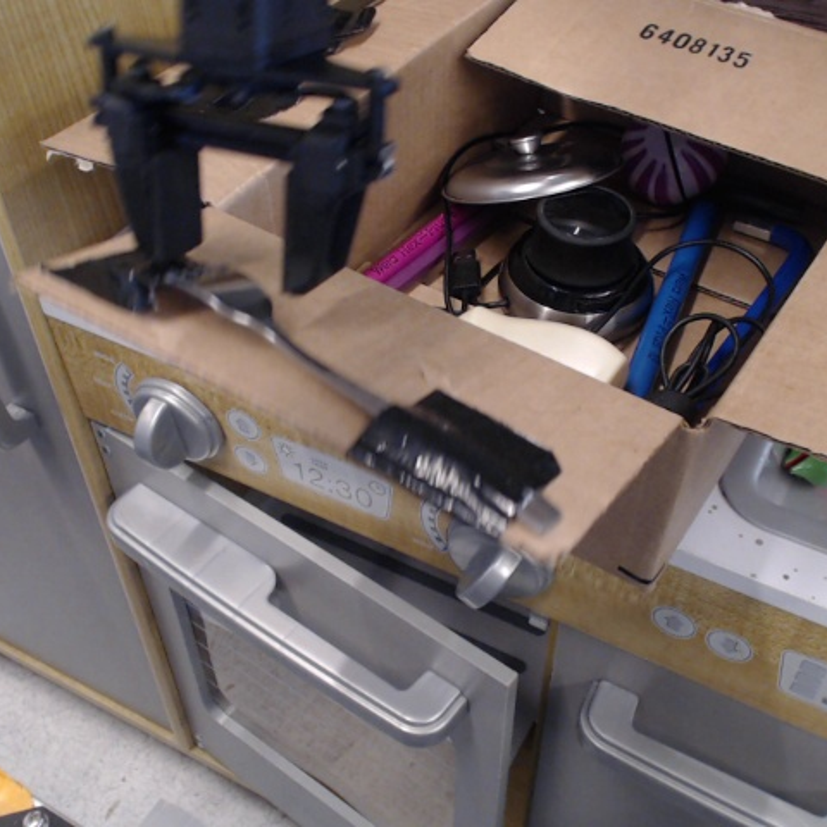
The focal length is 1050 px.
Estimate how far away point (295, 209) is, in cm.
31.5
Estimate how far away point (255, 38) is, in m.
0.299
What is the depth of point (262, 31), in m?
0.299
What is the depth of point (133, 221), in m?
0.339
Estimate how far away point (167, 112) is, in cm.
32.7
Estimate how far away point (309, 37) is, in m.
0.324
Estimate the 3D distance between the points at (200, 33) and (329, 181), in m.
0.056
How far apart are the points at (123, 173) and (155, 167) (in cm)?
1.0
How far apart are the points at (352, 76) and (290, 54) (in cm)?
2.3
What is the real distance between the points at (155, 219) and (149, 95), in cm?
3.9
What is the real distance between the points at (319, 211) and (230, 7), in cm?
6.2
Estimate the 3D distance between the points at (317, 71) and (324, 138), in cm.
2.3
